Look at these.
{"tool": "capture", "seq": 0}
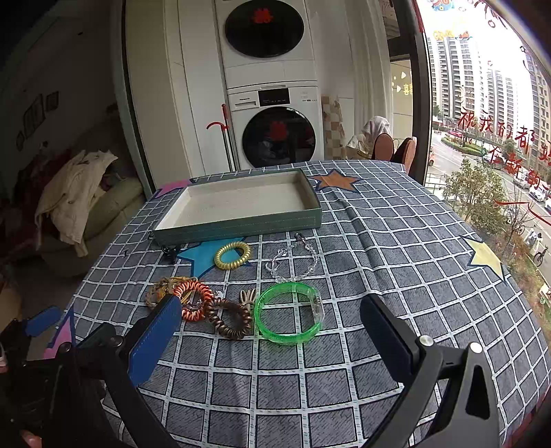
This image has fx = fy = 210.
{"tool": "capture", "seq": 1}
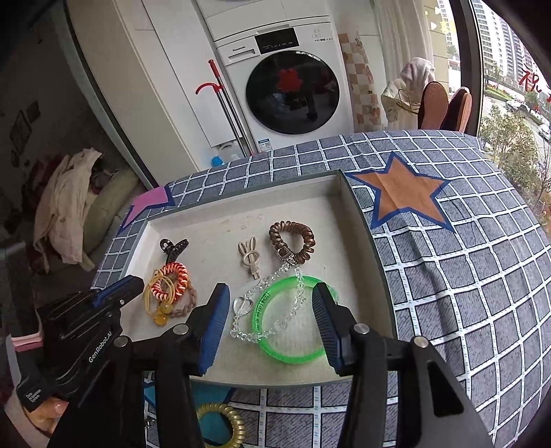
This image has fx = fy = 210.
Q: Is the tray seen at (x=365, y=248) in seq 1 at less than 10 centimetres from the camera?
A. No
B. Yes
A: A. No
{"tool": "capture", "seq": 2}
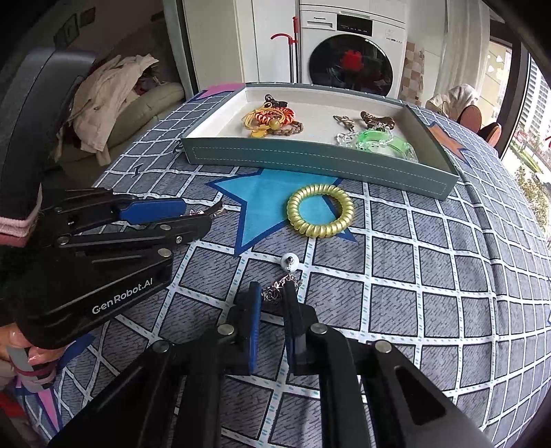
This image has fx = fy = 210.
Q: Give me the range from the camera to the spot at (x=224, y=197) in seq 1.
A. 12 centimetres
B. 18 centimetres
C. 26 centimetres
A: C. 26 centimetres
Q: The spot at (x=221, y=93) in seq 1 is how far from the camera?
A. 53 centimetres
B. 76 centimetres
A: B. 76 centimetres
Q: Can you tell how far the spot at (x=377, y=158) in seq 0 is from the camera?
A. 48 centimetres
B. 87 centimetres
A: B. 87 centimetres
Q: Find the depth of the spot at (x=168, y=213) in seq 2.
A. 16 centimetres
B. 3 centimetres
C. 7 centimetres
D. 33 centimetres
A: A. 16 centimetres
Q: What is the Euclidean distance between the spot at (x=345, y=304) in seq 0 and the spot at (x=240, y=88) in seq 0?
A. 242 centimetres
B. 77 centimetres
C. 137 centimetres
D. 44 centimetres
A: C. 137 centimetres
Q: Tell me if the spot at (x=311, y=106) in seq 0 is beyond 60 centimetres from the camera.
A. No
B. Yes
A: B. Yes
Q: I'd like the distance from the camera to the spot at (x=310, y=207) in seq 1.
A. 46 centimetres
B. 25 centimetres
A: B. 25 centimetres
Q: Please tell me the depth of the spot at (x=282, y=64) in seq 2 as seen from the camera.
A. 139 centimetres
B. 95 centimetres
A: B. 95 centimetres
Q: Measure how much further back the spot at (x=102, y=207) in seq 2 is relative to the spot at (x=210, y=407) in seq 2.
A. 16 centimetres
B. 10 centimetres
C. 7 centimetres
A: C. 7 centimetres
